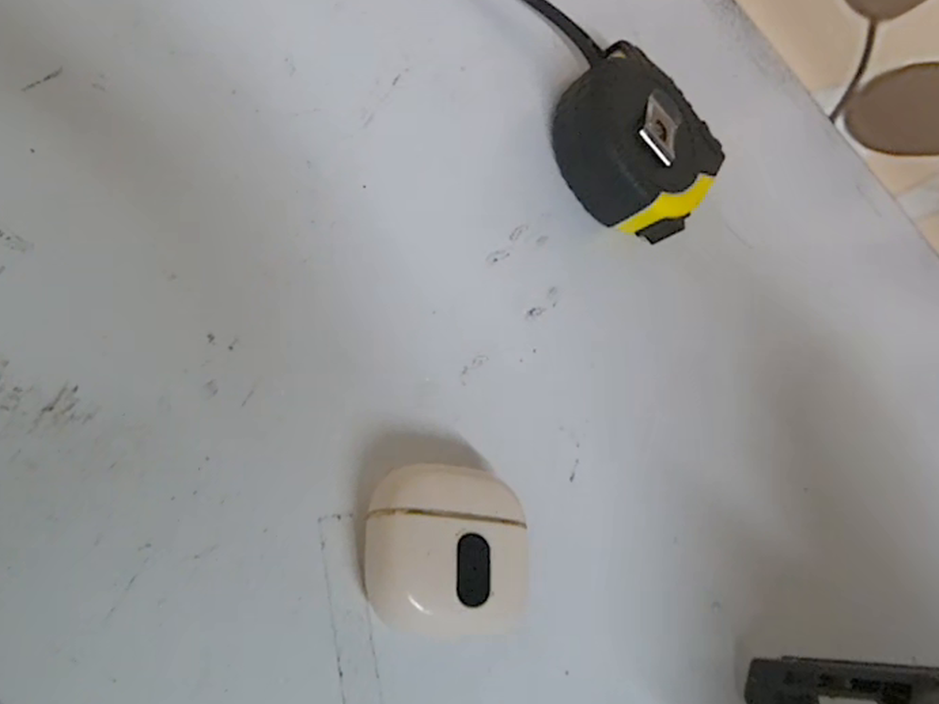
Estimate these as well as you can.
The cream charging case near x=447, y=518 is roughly 2.0 in across.
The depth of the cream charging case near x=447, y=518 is 10.3 in.
